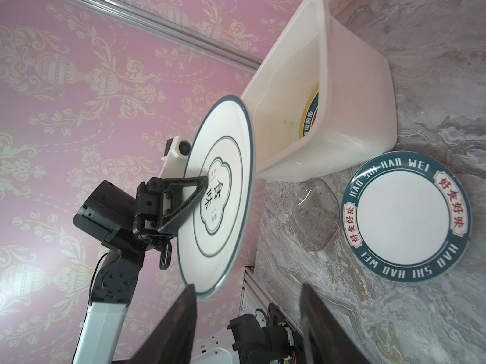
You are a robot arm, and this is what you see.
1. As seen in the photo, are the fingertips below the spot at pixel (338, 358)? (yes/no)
no
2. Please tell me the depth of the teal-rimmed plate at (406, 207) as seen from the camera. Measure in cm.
30.7 cm
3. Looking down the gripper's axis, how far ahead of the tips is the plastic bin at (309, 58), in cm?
40.9 cm
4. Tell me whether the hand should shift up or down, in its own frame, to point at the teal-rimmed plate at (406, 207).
down
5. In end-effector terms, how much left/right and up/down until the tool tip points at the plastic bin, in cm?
right 13.1 cm, up 10.2 cm
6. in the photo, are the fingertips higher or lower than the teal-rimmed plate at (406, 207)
lower
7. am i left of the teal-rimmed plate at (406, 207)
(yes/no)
yes
